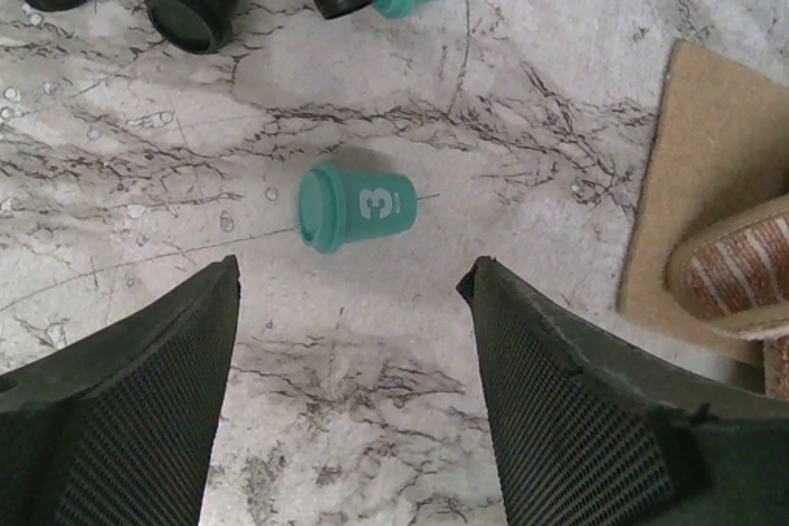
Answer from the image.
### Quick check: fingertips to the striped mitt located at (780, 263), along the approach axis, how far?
7 centimeters

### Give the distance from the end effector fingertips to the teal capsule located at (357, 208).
9 centimeters

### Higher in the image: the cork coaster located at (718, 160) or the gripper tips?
the cork coaster located at (718, 160)

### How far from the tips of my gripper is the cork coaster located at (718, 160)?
25 centimeters

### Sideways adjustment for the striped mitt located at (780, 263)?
19 centimeters right

